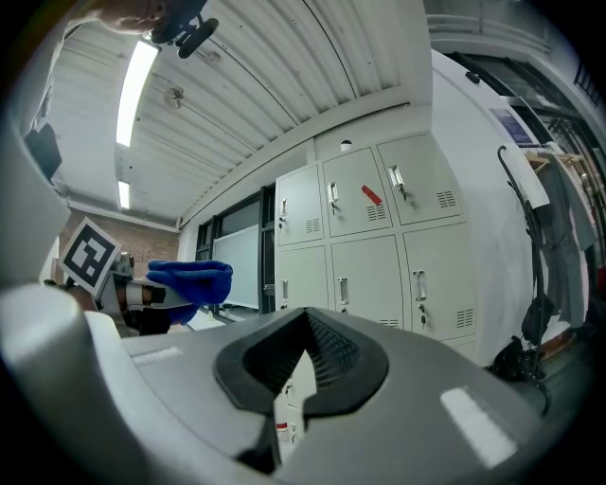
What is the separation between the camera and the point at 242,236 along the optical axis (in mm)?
2300

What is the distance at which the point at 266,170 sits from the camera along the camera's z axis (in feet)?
5.773

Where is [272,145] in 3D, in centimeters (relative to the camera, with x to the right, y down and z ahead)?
(-43.0, -119.8, 163.2)

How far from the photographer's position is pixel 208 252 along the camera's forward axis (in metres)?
2.795

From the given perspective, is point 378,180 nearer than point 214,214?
Yes

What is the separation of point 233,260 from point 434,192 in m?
2.656

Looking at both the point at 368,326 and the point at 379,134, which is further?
the point at 379,134

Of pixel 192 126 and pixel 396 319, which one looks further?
pixel 192 126

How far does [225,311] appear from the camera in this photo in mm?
2442

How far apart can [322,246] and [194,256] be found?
395.9 cm

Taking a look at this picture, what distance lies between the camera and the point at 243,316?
2.135 meters

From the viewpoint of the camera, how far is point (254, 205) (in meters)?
2.333

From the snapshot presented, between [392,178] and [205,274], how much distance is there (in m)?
0.675

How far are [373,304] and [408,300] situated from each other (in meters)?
0.127

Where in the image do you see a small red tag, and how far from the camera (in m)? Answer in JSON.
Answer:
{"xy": [371, 194], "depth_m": 0.556}

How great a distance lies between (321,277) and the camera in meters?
0.596

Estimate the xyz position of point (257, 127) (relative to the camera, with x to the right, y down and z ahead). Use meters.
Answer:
(-0.573, -1.311, 1.396)

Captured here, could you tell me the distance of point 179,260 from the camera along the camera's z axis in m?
3.319
